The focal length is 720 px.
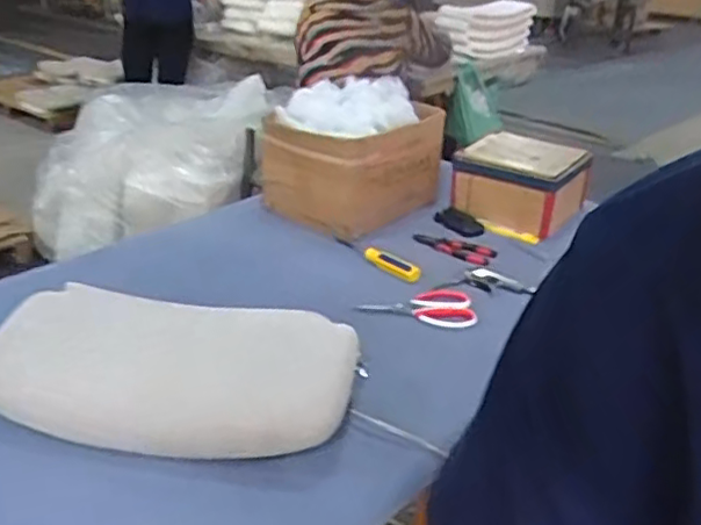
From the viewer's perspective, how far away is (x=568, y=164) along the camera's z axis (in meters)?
1.365

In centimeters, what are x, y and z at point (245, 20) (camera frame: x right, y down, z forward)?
(-36.2, -83.4, 247.7)

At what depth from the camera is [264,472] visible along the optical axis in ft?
2.551

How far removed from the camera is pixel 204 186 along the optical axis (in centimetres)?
249.3

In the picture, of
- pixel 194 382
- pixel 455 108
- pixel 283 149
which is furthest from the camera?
pixel 455 108

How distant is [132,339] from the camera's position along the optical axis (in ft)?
2.871

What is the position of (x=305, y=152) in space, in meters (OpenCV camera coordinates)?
(-0.078, -0.191, 1.250)

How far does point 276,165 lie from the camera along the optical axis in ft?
4.239

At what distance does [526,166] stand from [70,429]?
948 millimetres

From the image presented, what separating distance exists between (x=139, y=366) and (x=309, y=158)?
527mm

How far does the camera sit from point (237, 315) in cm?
90.6

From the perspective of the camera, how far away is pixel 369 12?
2.042m

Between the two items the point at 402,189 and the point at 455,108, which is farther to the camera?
the point at 455,108

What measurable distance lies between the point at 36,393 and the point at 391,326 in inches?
19.26

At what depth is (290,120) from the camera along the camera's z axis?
4.359 ft

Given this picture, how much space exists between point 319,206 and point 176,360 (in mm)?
517

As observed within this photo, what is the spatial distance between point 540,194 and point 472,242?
0.490 ft

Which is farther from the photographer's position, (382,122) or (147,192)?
(147,192)

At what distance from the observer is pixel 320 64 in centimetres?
223.5

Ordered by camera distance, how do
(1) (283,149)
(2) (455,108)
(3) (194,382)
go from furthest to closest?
(2) (455,108) > (1) (283,149) > (3) (194,382)

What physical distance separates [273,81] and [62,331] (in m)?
1.968

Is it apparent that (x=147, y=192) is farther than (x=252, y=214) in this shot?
Yes

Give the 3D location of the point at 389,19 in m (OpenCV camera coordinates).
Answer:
(0.114, -0.715, 2.111)
